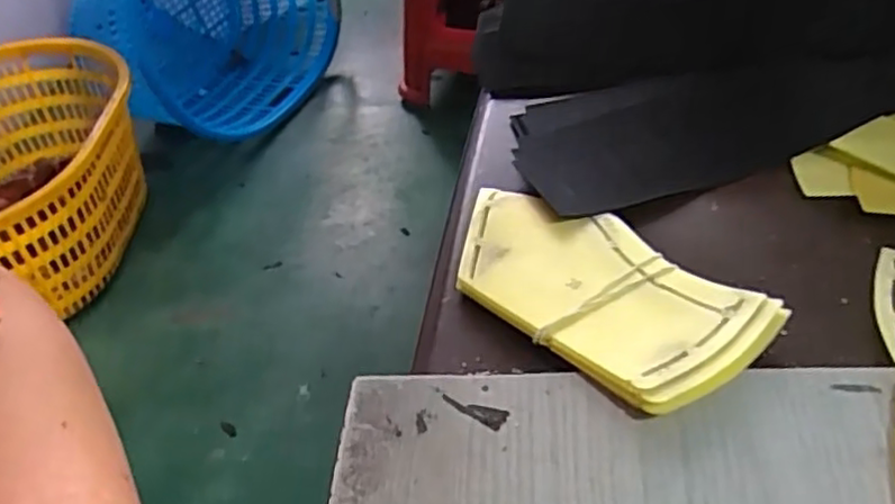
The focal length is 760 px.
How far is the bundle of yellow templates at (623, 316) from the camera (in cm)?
33.0
